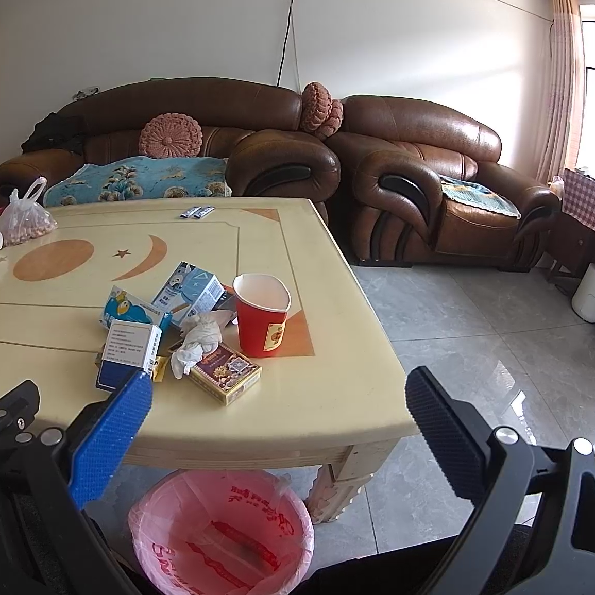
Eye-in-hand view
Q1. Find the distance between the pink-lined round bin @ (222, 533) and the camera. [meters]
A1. Roughly 0.51 meters.

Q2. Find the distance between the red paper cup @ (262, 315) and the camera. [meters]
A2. Roughly 0.34 meters.

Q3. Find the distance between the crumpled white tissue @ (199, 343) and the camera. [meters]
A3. Roughly 0.34 meters.

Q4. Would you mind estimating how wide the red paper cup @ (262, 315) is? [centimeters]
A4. About 6 centimeters across.

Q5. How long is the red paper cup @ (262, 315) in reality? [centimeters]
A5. About 10 centimeters.

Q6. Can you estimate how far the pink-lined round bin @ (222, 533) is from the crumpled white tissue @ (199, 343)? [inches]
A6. They're about 20 inches apart.

